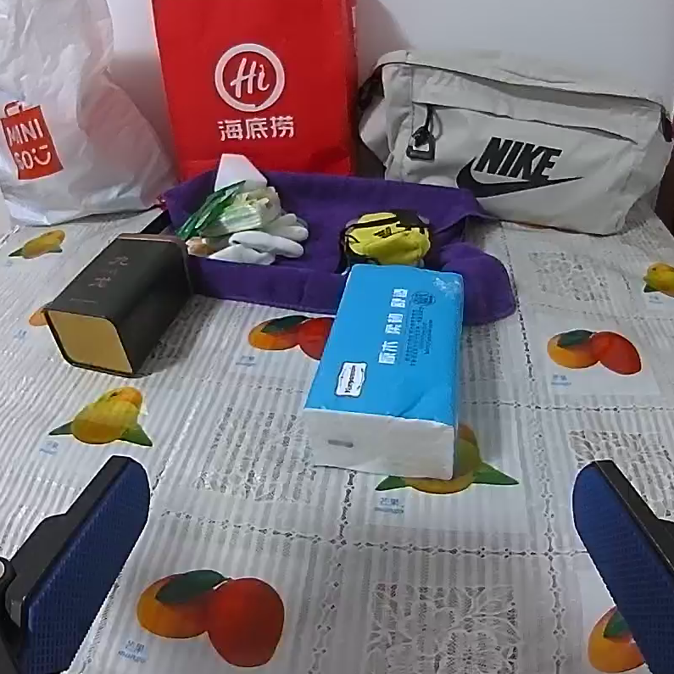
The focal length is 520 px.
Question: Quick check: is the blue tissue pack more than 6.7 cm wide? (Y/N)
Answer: Y.

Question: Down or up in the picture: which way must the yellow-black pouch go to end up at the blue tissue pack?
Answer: Down.

